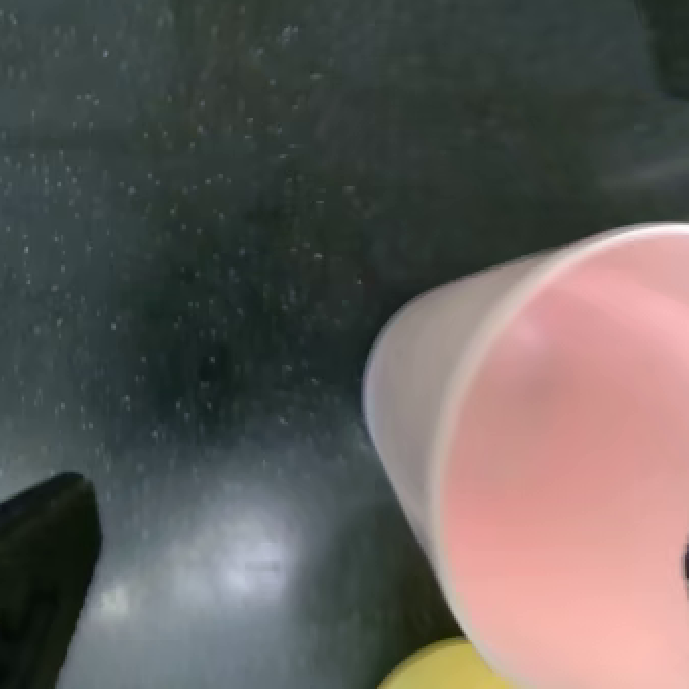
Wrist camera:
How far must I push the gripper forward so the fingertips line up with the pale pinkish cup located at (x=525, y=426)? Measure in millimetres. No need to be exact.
For the fingertips to be even with the pale pinkish cup located at (x=525, y=426), the arm must advance 83 millimeters.
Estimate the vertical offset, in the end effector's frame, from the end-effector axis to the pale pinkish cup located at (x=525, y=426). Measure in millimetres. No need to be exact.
The up/down offset of the pale pinkish cup located at (x=525, y=426) from the tool axis, in the gripper's own frame, is 32 millimeters down.
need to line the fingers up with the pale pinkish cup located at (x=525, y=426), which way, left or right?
Horizontally, the pale pinkish cup located at (x=525, y=426) is offset from the gripper to the right.
